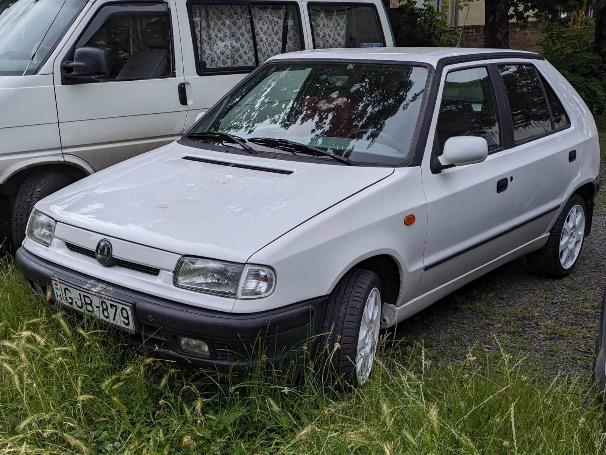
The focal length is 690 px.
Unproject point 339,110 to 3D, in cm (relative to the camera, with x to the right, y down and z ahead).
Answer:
(21, -67, 396)

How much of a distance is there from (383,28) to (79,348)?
5302 millimetres

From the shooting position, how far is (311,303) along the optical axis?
9.80 ft

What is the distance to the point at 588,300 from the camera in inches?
191

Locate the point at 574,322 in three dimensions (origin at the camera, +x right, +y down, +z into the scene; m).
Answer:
(1.76, 0.62, 4.47)

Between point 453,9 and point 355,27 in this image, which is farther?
point 453,9

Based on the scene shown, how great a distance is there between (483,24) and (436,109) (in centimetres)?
1606

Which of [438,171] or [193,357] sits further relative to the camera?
[438,171]

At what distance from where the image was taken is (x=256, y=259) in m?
2.82

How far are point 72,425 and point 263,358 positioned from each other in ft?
2.70

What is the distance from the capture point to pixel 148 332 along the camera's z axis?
9.92 feet

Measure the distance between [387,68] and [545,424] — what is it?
2252 millimetres

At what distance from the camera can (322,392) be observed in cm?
311

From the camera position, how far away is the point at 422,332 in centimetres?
425

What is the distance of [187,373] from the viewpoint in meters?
3.29

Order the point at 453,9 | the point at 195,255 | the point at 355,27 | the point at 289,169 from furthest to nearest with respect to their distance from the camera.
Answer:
the point at 453,9
the point at 355,27
the point at 289,169
the point at 195,255

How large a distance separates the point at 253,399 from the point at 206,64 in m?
3.76

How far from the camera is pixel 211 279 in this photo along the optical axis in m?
2.89

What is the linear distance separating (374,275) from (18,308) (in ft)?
6.52

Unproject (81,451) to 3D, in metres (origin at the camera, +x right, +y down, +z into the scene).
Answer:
(-0.88, 0.89, 2.75)

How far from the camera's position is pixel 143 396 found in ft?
9.99

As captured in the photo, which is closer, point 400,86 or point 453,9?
point 400,86

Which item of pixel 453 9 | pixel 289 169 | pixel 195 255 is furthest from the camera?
pixel 453 9
